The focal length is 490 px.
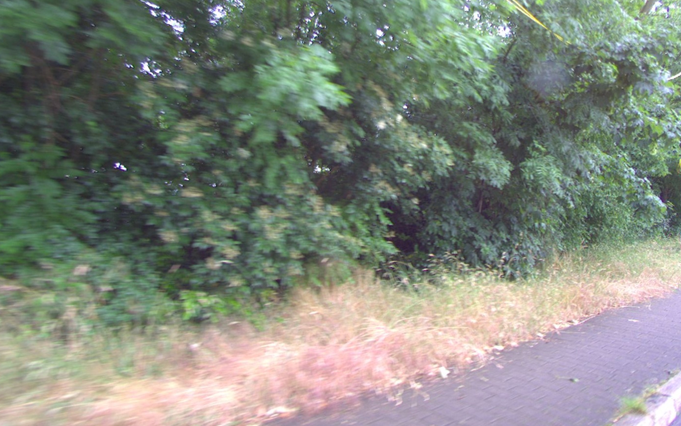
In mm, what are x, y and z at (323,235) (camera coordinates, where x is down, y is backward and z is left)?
(217, -4924, 172)

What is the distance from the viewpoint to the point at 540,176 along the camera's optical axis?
241 inches

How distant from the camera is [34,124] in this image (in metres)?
3.77

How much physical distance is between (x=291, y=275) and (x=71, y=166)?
2.18 meters

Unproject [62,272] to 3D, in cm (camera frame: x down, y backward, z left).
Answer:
(43, -365, 207)

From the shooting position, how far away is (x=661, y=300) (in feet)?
25.4

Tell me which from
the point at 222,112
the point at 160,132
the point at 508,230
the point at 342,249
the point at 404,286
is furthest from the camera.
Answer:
the point at 508,230

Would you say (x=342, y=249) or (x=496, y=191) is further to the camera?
(x=496, y=191)

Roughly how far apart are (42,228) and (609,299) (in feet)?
23.9

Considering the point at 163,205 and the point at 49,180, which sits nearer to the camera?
the point at 49,180

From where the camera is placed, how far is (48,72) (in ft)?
13.8

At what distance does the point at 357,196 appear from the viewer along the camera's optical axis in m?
5.64

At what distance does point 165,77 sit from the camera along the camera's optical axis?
383 cm

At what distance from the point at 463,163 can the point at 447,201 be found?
2.56 ft

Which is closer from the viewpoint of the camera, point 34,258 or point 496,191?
point 34,258

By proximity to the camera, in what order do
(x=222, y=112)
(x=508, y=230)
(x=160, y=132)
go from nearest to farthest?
(x=160, y=132) → (x=222, y=112) → (x=508, y=230)

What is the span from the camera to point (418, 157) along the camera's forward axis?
5.76 metres

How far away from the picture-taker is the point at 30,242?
371 cm

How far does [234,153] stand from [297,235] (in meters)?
0.99

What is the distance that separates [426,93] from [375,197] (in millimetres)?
1792

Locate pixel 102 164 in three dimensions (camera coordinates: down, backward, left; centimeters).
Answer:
(-41, -431, 210)

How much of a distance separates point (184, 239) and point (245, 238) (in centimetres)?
56

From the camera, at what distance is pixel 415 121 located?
275 inches
